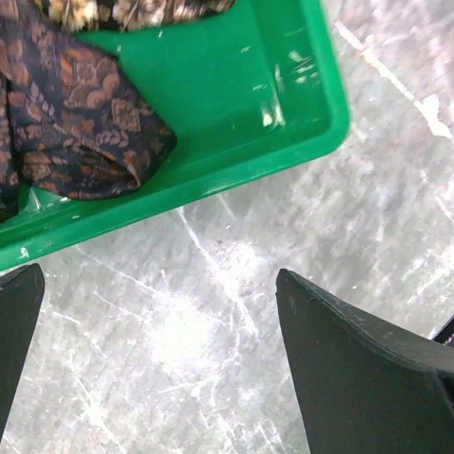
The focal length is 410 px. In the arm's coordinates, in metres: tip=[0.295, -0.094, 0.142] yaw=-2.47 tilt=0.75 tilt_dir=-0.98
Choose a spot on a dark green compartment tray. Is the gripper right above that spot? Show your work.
Dark green compartment tray: at (235, 75)
Going straight down, the gripper lands at: (152, 227)
Offset right in the image ≈ 0.054 m
Offset up in the image ≈ 0.102 m
Image right, in the arm's axes = (cos(yaw), sin(yaw)) = (cos(-2.47), sin(-2.47)) = (-0.783, -0.622)
Image up, in the arm's axes = (-sin(yaw), cos(yaw)) = (0.622, -0.783)
Move = offset right × image right + offset up × image up = 0.054 × (-0.783, -0.622) + 0.102 × (0.622, -0.783) = (0.021, -0.113) m
New position = tip + move = (0.295, -0.094) + (0.021, -0.113) = (0.316, -0.207) m
Length of the move = √(0.021² + (-0.113)²) = 0.115 m
Lined up (within 0.02 m)? 0.115 ≥ 0.02, so no
